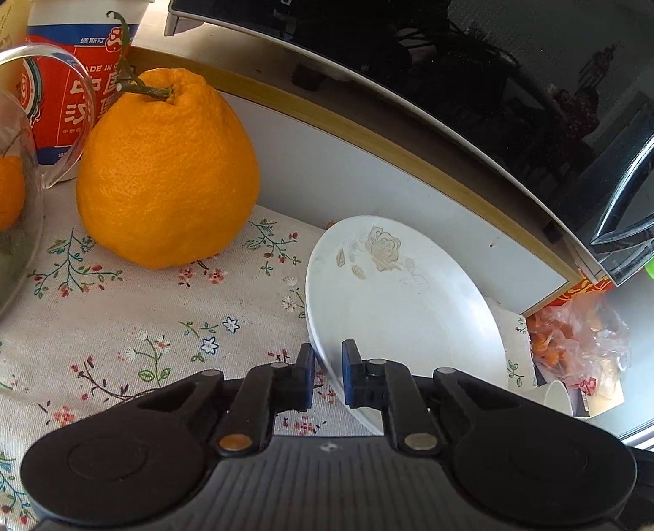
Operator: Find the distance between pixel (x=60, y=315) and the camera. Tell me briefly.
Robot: Looks like 11.1 cm.
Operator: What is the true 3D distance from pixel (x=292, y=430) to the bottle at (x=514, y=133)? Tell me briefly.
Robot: I don't see any bottle in this image.
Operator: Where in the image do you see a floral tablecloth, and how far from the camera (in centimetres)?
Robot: (x=119, y=328), 12.6 cm
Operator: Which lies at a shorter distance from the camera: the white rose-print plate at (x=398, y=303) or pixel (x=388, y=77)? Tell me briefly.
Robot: Looks like pixel (x=388, y=77).
